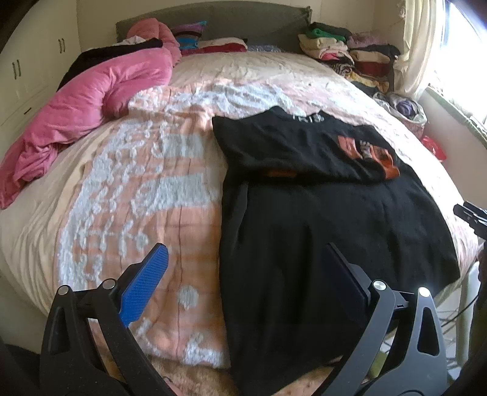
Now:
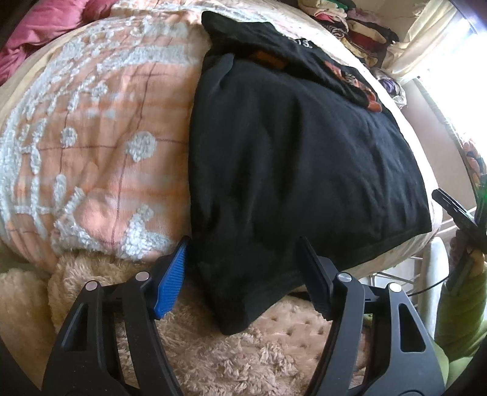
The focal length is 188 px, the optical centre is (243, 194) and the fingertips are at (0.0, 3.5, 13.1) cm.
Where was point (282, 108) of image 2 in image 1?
[293, 245]
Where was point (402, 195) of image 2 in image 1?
[422, 263]
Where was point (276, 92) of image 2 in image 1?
[288, 226]
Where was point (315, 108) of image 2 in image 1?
[326, 230]
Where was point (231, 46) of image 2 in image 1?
[243, 173]
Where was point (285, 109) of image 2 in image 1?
[297, 245]
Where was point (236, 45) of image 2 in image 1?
[248, 171]
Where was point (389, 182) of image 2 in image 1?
[405, 263]
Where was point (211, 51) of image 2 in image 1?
[228, 180]
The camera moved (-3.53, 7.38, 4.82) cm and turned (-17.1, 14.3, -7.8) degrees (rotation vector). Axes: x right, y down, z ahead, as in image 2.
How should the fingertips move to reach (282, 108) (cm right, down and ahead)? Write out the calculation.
Match in image 1: (293, 245)
Lens distortion: too large to triangulate
Depth ~ 15.3 cm
Right of the camera ~ 3.5 cm
Down from the camera ~ -7.7 cm
From the fingertips = (right, down, depth) - fingertips = (3.5, -7.7, 15.3) - (0.0, 3.5, 13.1) = (3.5, -11.2, 2.2) cm
Between the fingers? no
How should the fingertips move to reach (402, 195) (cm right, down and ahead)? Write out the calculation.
Match in image 1: (422, 263)
Lens distortion: too large to triangulate
Depth ~ 20.9 cm
Right of the camera ~ 24.1 cm
Down from the camera ~ 0.1 cm
From the fingertips = (right, down, depth) - fingertips = (24.1, 0.1, 20.9) - (0.0, 3.5, 13.1) = (24.1, -3.4, 7.8) cm
Between the fingers? no
